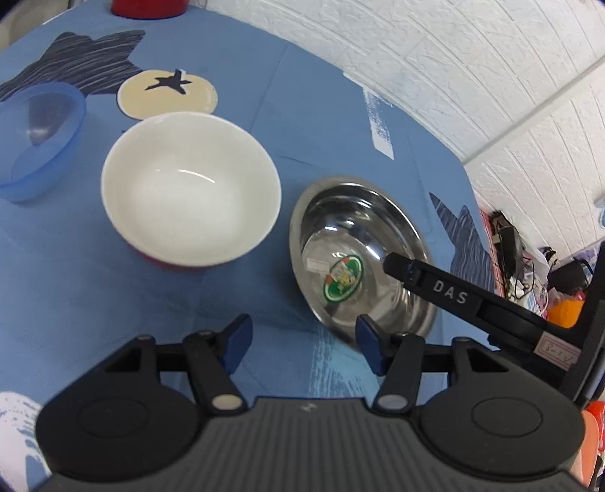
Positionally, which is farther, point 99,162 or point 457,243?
point 457,243

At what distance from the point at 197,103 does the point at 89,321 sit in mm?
223

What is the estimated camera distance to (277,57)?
357 millimetres

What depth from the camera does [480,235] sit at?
0.47 metres

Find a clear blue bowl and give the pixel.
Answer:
(36, 140)

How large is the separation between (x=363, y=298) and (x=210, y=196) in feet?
0.49

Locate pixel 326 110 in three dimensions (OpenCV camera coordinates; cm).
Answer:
(1.9, -19.2, 35.2)

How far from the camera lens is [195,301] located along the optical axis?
0.17 meters

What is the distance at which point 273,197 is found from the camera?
17.1 cm

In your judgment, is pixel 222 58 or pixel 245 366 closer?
pixel 245 366

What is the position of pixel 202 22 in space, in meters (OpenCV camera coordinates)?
(-0.176, -0.367, 0.313)

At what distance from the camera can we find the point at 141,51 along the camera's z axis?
22.8 cm

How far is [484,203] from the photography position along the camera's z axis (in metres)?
0.72

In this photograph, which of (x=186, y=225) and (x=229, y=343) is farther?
(x=186, y=225)

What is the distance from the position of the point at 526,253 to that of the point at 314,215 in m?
0.81

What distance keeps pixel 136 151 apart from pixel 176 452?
164mm

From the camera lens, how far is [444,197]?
1.425 feet

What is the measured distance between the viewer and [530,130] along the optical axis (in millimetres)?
471
